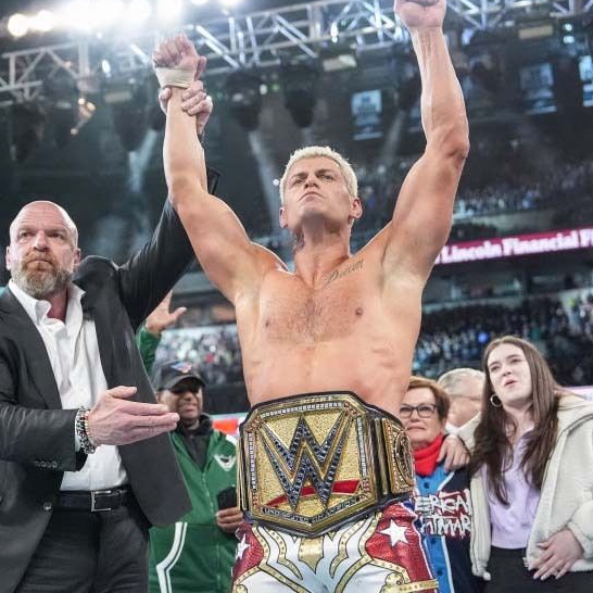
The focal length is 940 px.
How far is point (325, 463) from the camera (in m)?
1.898
